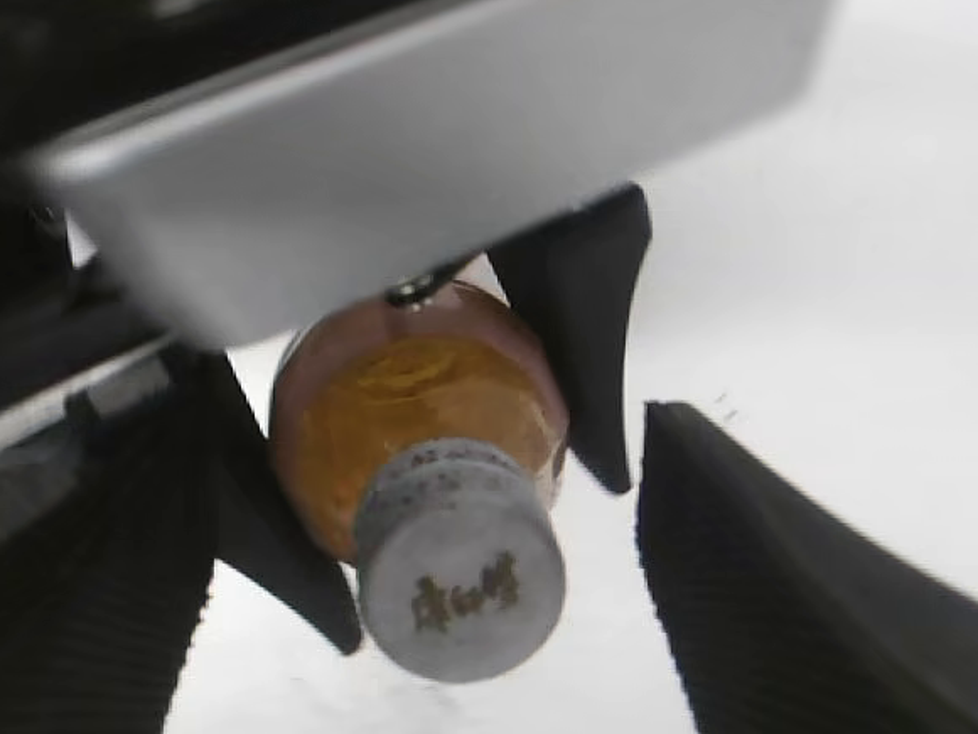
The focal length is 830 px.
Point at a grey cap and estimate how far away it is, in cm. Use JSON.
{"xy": [459, 561], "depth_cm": 11.4}
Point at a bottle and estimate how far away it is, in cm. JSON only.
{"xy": [422, 420], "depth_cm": 14.0}
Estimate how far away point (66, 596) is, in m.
0.075
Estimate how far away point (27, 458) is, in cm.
14.4
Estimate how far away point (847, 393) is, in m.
0.359
